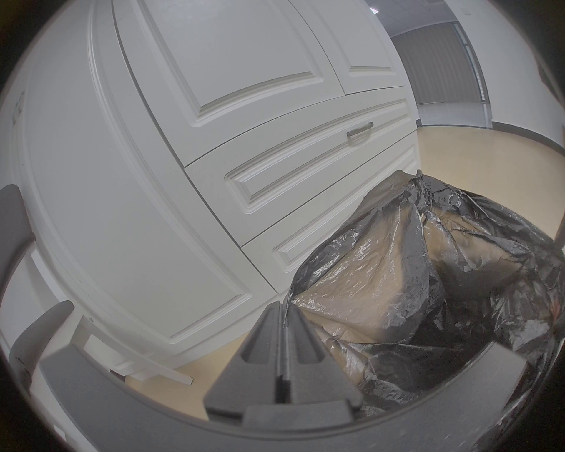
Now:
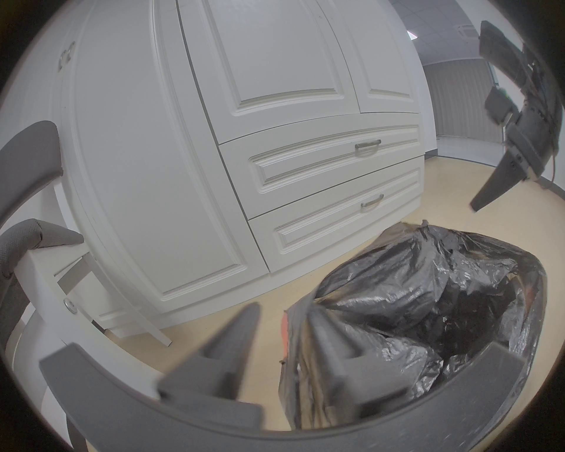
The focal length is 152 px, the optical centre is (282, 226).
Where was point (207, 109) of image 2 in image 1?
[161, 127]
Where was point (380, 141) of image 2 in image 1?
[371, 124]
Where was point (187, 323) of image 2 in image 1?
[203, 358]
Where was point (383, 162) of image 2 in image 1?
[378, 146]
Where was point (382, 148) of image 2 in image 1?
[375, 131]
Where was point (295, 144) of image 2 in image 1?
[278, 146]
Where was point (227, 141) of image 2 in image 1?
[194, 161]
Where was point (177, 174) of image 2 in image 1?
[146, 214]
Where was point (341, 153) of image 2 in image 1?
[333, 146]
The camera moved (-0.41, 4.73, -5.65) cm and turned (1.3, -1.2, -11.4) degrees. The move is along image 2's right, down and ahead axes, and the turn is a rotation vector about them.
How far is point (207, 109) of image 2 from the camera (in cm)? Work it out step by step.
In image 1: (161, 127)
Lens distortion: too large to triangulate
Depth: about 24.6 cm
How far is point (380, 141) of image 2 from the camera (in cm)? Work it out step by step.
In image 1: (371, 124)
Lens distortion: too large to triangulate
Depth: about 38.0 cm
